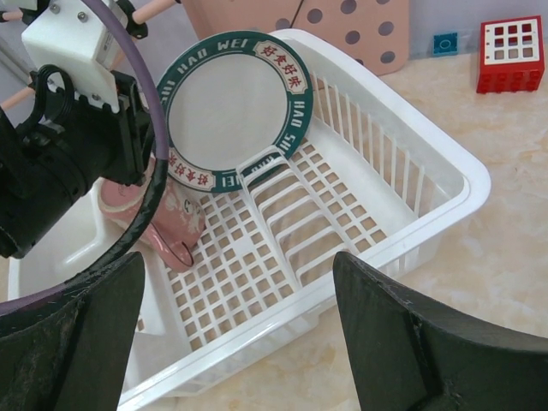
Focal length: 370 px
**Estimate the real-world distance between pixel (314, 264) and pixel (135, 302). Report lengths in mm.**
Approximately 269 millimetres.

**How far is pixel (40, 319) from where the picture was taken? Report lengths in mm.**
Approximately 77 millimetres.

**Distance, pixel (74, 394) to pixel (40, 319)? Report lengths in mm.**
Approximately 21 millimetres.

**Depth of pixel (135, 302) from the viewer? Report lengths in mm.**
Approximately 131 millimetres.

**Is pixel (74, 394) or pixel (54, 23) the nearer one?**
Pixel (74, 394).

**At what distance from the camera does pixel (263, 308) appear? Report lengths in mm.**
Approximately 412 millimetres.

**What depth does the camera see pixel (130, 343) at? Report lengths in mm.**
Approximately 126 millimetres.

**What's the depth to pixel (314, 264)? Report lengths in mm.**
Approximately 383 millimetres.

